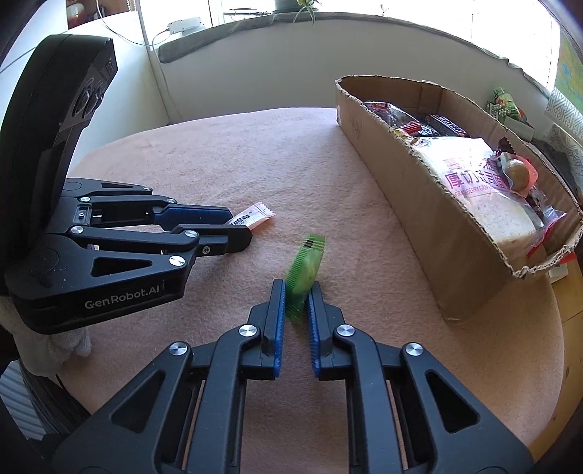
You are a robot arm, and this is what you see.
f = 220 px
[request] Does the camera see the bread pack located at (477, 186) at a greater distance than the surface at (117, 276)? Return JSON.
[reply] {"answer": true}
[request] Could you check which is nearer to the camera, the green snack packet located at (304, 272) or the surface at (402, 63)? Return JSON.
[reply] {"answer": "green snack packet located at (304, 272)"}
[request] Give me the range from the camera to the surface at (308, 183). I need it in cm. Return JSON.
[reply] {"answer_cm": 18.7}
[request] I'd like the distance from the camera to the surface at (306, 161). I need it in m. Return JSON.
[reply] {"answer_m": 0.209}
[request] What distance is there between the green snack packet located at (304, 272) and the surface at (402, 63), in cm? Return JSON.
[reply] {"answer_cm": 70.6}
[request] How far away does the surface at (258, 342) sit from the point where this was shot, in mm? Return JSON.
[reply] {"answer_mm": 74}
